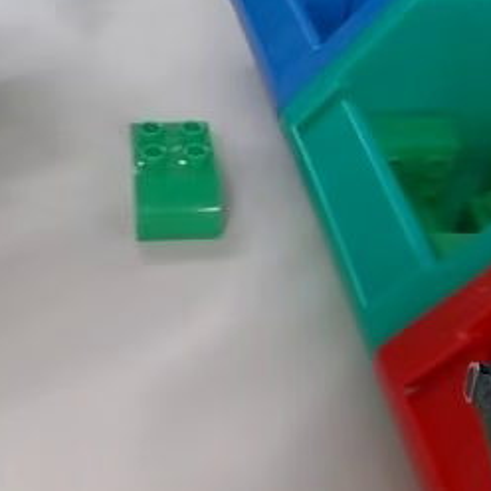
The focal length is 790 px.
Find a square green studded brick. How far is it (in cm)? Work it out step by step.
Pixel: (179, 204)
Opposite edges: (135, 182), (218, 177)
Span in pixels = sqrt((218 - 135)^2 + (182 - 177)^2) = 83 px
Physical span ≈ 3.1 cm
Distance from the camera = focal length * physical span / span in pixels = 790 * 3.1 / 83 = 29.5 cm
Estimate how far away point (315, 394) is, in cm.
23.8
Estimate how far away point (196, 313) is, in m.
0.262
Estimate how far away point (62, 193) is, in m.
0.306
